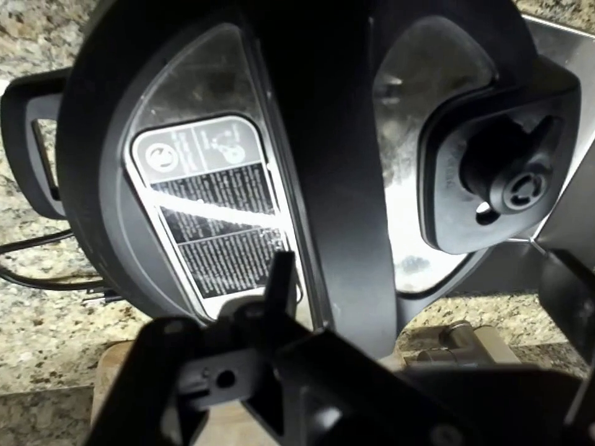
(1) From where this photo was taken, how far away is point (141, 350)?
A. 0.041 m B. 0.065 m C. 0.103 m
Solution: C.
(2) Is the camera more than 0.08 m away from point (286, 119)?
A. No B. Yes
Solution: B.
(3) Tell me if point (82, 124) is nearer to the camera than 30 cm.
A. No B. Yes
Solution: B.
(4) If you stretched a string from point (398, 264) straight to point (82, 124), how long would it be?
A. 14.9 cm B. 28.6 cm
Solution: A.
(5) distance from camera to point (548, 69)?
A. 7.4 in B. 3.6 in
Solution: A.
